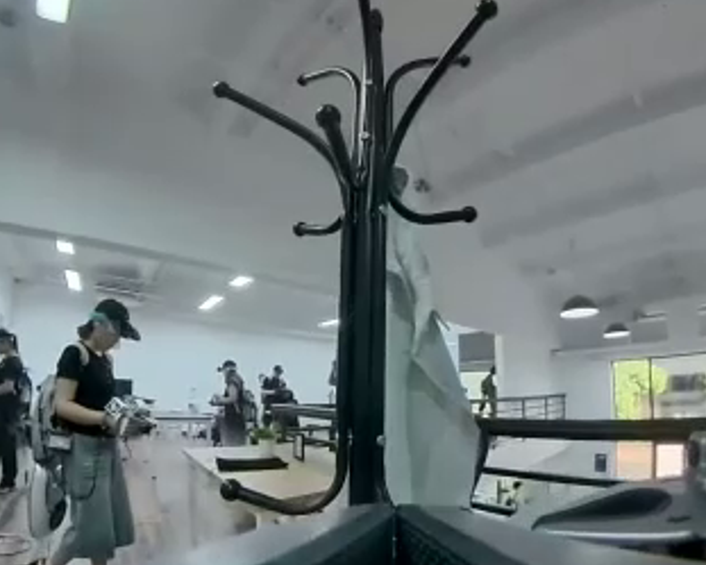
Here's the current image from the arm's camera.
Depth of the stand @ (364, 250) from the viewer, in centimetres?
I'd say 36.6 centimetres.

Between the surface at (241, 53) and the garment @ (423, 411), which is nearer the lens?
The garment @ (423, 411).

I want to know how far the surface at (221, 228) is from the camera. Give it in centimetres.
Around 297.5 centimetres.

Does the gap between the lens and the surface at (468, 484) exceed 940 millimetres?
No.

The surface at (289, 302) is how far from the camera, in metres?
It's about 5.836 metres away.

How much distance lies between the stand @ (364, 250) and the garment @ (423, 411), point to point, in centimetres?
My estimate is 22.6 centimetres.

